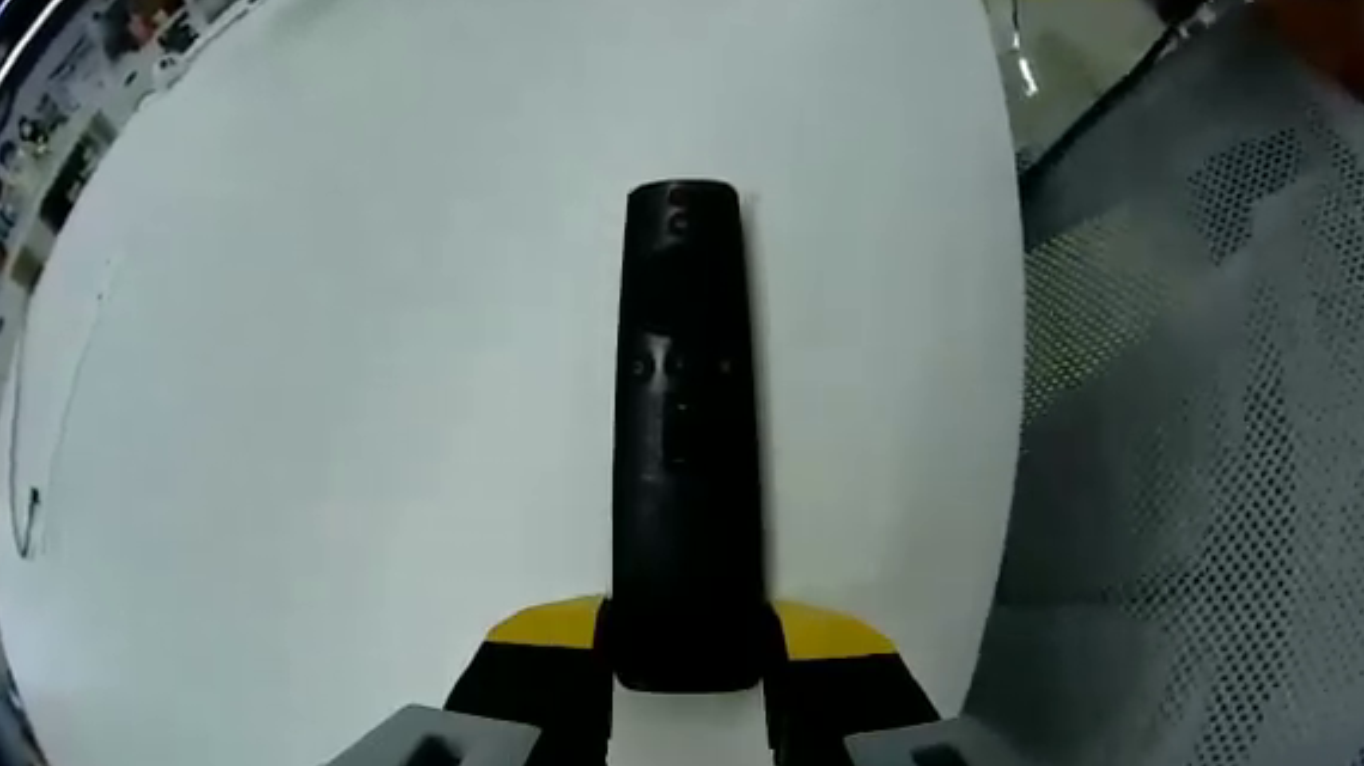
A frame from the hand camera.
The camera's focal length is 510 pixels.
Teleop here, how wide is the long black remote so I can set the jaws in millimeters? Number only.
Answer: 36
